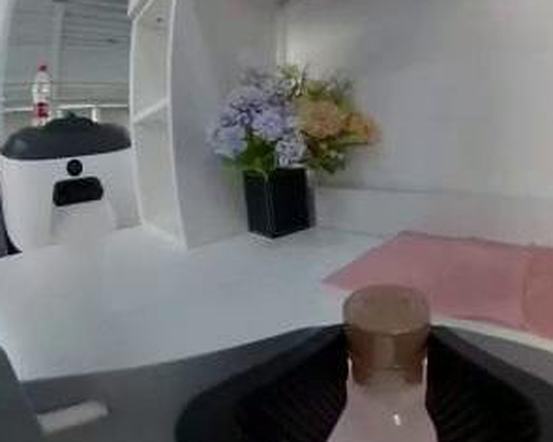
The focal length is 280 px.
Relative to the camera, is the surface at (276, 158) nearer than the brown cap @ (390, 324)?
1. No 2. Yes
1. No
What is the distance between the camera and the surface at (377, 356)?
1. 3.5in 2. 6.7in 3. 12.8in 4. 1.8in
1. 3.5in
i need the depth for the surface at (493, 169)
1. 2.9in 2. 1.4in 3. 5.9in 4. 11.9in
4. 11.9in
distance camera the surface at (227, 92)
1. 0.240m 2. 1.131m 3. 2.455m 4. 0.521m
4. 0.521m
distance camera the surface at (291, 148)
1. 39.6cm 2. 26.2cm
1. 39.6cm
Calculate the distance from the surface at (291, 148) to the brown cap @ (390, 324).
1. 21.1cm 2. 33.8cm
2. 33.8cm
